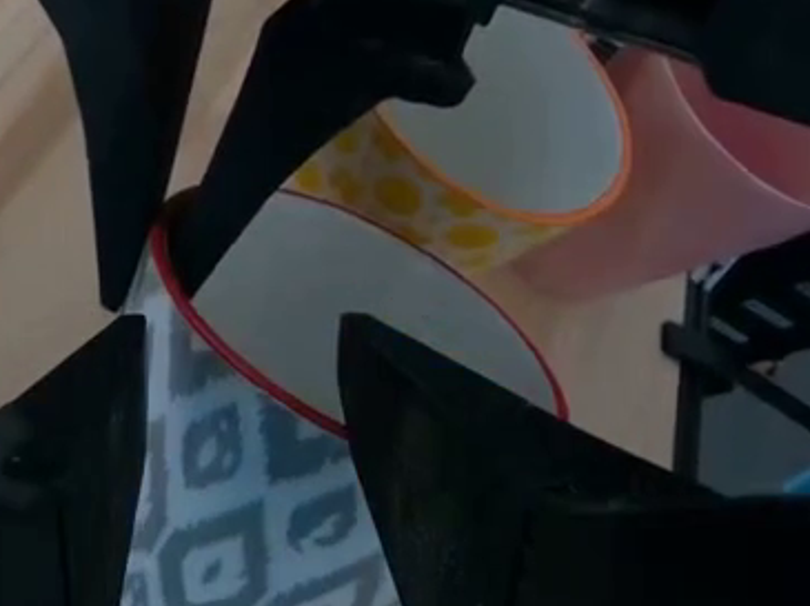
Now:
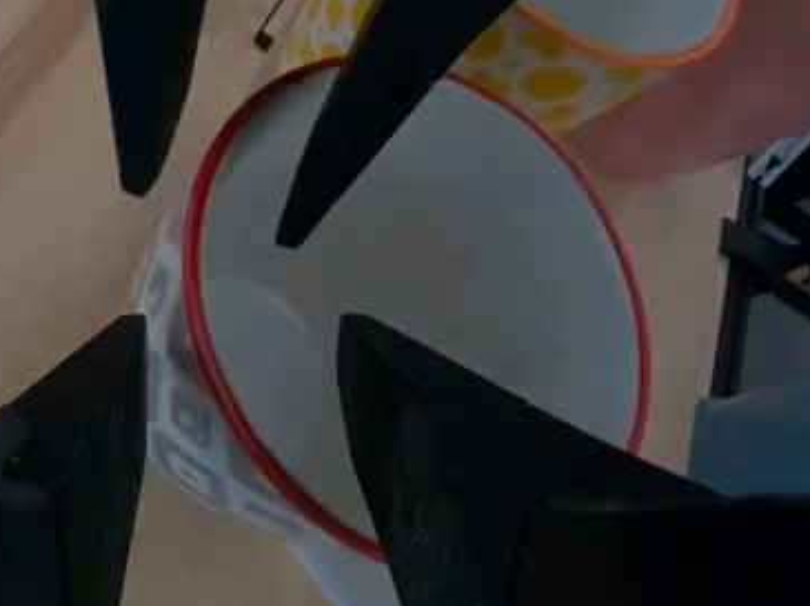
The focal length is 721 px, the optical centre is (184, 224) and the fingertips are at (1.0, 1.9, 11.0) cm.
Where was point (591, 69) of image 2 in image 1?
[500, 226]
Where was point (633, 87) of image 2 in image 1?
[540, 238]
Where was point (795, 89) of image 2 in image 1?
[705, 223]
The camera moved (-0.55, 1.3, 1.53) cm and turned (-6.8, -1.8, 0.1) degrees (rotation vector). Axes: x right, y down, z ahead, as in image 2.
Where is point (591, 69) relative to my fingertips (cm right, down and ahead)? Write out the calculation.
In image 1: (500, 226)
Lens distortion: small
Corrected for the turn = (500, 226) rotated by (6.8, 1.8, -0.1) degrees = (530, 139)
Disparity in y = 139 - 69 = 70 px
Pixels from centre = 139 - 224 = -85 px
Depth = (focal length × move down - pixels from centre × move ahead) / disparity = (721 × 1.3 - (-85) × 1.53) / 70 = (937.3 - (-130.05)) / 70 = 1067.35 / 70 = 15.2 cm
Right of the camera = (x - centre x) × depth / focal length = (591 - 184) × 15.2 / 721 = 8.6 cm
Down from the camera = (y - centre y) × depth / focal length = (69 - 224) × 15.2 / 721 = -3.3 cm
Offset = (right, down, depth) - fingertips = (8.6, -3.3, 15.2) - (1.0, 1.9, 11.0) = (7.6, -5.2, 4.2) cm
Between the fingers? no
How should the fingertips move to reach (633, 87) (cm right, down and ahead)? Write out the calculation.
In image 1: (540, 238)
Lens distortion: small
Corrected for the turn = (540, 238) rotated by (6.8, 1.8, -0.1) degrees = (570, 151)
Disparity in y = 151 - 87 = 64 px
Pixels from centre = 151 - 224 = -73 px
Depth = (focal length × move down - pixels from centre × move ahead) / disparity = (721 × 1.3 - (-73) × 1.53) / 64 = (937.3 - (-111.69)) / 64 = 1048.99 / 64 = 16.4 cm
Right of the camera = (x - centre x) × depth / focal length = (633 - 184) × 16.4 / 721 = 10.2 cm
Down from the camera = (y - centre y) × depth / focal length = (87 - 224) × 16.4 / 721 = -3.1 cm
Offset = (right, down, depth) - fingertips = (10.2, -3.1, 16.4) - (1.0, 1.9, 11.0) = (9.2, -5.0, 5.4) cm
Between the fingers? no
